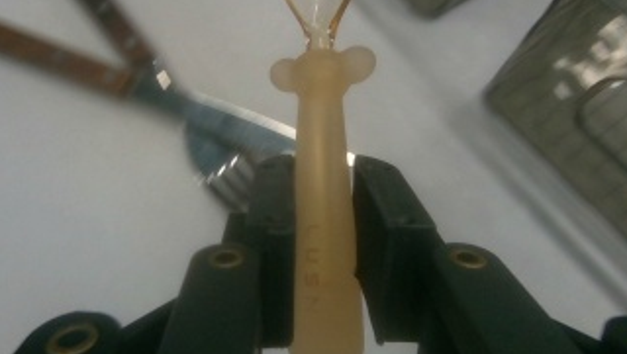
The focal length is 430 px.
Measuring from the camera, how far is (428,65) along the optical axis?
0.216 meters

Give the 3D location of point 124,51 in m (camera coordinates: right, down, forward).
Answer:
(-0.089, -0.059, 0.193)

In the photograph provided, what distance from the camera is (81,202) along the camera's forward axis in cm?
17.5

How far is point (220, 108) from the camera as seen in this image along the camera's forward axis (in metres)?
0.196

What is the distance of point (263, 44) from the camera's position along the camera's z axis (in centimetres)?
21.2

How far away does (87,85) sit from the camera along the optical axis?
18.4cm

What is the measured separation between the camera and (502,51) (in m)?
0.222

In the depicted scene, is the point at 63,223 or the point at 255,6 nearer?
the point at 63,223

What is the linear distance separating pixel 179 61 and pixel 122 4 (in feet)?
0.160

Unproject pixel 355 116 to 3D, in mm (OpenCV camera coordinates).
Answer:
(19, -29, 202)

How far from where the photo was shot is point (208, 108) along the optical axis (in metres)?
0.193

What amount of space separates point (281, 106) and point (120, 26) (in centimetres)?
8.7

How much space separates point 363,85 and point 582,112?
0.297 ft

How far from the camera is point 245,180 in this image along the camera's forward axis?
0.183 m

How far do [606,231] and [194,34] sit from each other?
210mm

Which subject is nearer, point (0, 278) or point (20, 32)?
point (0, 278)

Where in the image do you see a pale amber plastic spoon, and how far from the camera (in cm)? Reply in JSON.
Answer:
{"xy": [318, 180], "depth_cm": 8.6}

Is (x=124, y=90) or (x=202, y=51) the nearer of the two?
(x=124, y=90)
